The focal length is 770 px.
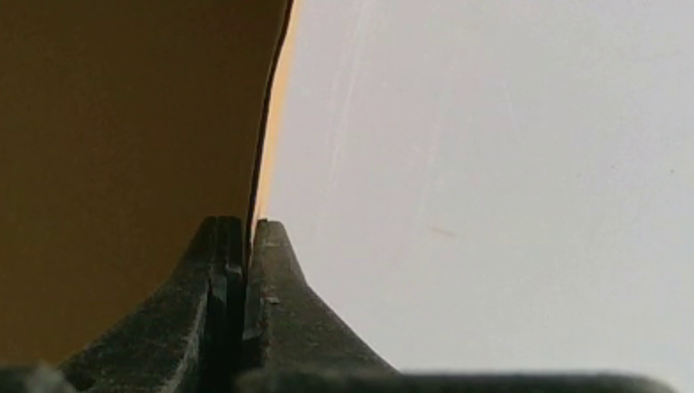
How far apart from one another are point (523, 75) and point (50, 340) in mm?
380

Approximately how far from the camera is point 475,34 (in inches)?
19.64

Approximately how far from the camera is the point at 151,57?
0.18m

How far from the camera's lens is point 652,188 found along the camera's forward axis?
1.634ft

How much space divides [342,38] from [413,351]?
21.0cm

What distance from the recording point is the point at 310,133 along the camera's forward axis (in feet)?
1.66

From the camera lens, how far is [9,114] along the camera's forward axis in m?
0.18

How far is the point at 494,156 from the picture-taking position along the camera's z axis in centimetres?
50.2

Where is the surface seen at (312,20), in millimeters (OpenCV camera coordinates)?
(-23, -117, 503)

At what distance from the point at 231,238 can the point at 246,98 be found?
0.06 meters

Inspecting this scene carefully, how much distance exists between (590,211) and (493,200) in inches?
2.37

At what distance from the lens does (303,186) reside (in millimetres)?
507

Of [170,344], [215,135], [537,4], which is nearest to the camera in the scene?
[170,344]

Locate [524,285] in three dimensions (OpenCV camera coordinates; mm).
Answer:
(111, 56, 505)

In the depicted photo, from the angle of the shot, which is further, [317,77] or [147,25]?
[317,77]

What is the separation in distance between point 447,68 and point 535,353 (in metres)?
0.19

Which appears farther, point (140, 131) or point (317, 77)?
point (317, 77)

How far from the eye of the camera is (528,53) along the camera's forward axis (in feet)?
1.63

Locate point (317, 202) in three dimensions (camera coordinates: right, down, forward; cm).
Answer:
(-2.0, 0.4, 50.8)

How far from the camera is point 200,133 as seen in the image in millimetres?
178

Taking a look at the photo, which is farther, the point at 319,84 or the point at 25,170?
the point at 319,84

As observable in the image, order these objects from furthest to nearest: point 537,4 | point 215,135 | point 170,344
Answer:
point 537,4
point 215,135
point 170,344

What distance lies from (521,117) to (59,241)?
0.37 meters
